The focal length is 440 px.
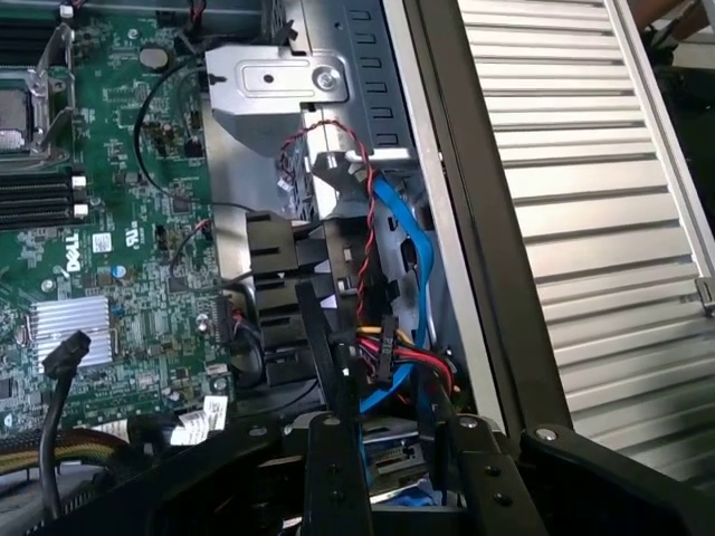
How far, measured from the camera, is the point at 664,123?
496 mm

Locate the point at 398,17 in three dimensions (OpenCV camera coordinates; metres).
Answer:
(0.021, -0.130, 0.222)

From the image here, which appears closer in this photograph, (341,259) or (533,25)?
(341,259)

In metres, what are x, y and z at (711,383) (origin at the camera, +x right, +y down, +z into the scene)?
(0.348, 0.109, 0.428)

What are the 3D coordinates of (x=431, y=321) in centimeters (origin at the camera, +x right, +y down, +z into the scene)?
(3.7, 2.4, 21.8)

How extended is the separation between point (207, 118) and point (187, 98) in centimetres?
2.0

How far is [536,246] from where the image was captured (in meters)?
0.422

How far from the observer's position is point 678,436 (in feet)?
1.331

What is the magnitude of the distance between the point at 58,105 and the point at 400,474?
34.0 centimetres

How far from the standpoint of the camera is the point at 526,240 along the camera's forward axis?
16.66 inches

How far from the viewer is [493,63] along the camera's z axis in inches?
18.22

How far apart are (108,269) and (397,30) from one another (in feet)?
0.784

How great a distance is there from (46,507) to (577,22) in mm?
639

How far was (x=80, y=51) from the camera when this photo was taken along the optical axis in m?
0.331

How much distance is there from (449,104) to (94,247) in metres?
0.250

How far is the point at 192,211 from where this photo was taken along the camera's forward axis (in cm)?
32.3

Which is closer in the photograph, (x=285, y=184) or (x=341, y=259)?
(x=341, y=259)

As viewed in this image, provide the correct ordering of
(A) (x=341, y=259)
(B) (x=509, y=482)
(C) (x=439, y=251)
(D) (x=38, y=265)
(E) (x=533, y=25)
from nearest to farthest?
(B) (x=509, y=482) → (C) (x=439, y=251) → (A) (x=341, y=259) → (D) (x=38, y=265) → (E) (x=533, y=25)

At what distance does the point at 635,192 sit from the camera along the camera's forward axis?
18.49 inches

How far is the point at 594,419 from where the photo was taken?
1.283 feet

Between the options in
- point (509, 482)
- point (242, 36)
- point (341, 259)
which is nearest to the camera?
point (509, 482)

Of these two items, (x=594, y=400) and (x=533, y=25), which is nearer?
(x=594, y=400)

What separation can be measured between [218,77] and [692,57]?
2.197 metres
